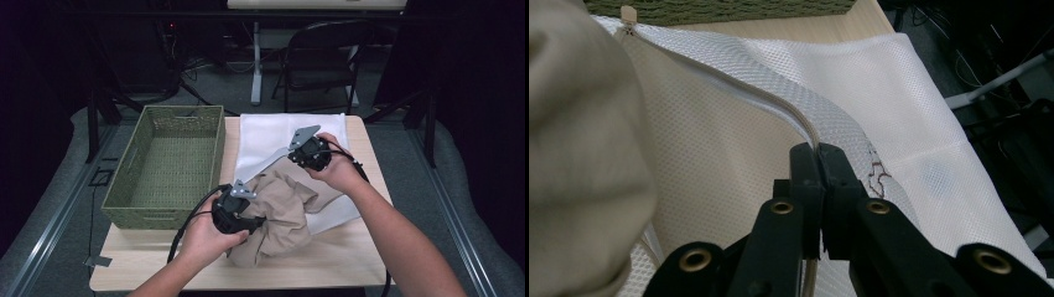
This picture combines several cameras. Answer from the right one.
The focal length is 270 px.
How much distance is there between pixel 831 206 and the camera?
0.256ft

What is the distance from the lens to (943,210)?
318 mm

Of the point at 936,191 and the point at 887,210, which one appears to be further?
the point at 936,191

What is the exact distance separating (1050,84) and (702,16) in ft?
4.934

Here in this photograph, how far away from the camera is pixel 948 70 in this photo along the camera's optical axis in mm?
1541

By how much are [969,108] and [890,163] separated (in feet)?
4.735

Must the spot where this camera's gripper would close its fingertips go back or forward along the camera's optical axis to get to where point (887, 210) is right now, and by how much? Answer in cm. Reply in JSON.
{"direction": "back", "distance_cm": 4.3}

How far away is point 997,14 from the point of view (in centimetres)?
150.7

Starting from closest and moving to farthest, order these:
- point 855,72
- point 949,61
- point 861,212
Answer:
point 861,212
point 855,72
point 949,61

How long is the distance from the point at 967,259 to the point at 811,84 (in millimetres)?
277

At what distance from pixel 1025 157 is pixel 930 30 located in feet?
3.689

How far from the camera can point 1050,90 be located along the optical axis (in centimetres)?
116.7

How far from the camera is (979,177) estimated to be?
36.5 centimetres

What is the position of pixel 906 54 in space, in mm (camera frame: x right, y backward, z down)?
(172, -401, -142)

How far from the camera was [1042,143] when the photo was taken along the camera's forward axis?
81.4cm

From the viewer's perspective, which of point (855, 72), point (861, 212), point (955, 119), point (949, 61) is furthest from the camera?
point (949, 61)

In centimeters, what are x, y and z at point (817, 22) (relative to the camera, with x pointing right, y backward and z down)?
(3.7, -36.3, -16.9)

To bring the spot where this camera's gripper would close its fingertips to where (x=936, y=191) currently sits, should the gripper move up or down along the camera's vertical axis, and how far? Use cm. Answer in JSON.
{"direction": "down", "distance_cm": 4.6}

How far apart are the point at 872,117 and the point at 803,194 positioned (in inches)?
10.85

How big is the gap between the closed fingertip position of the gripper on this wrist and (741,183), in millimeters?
129

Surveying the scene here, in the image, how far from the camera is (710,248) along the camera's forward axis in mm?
60

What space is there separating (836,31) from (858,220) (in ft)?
1.161

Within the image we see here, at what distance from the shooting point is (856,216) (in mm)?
70

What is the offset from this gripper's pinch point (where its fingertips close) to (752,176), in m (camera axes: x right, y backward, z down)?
(-0.042, -0.122, 0.018)

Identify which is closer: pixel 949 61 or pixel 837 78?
pixel 837 78

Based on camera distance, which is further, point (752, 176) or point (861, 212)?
point (752, 176)

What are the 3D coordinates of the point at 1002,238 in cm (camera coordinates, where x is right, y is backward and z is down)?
(27.3, -34.5, 11.6)
